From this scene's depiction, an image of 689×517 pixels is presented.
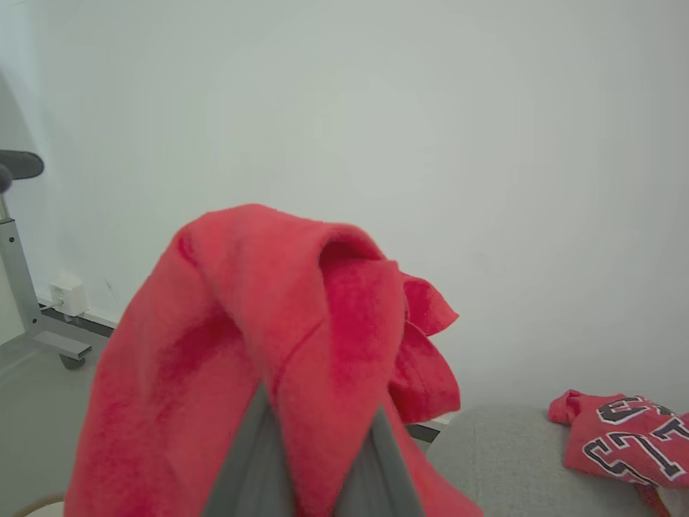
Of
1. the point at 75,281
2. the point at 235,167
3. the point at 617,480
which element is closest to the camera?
the point at 617,480

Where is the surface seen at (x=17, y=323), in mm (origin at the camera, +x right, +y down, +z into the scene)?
(-825, 161, 805)

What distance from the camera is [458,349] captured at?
687 millimetres

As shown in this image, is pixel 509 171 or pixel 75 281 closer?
pixel 509 171

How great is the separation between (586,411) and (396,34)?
567 mm

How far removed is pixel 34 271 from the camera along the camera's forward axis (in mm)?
996

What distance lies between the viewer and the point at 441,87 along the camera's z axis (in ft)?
1.853

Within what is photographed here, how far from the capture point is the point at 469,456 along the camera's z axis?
379mm

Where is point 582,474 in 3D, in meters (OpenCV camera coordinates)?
(0.231, 0.209, 0.329)

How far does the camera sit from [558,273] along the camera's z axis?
0.595m

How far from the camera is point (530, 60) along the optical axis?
20.58 inches

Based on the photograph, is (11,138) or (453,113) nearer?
(453,113)

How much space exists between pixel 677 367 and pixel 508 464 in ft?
1.480

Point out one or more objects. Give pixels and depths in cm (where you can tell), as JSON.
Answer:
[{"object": "cloth", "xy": [265, 308]}, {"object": "caster", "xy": [72, 363], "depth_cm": 83.7}]

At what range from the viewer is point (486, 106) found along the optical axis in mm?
555

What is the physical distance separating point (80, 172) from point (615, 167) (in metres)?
1.079

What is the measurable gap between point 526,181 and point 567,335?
11.01 inches

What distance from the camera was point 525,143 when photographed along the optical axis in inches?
21.86
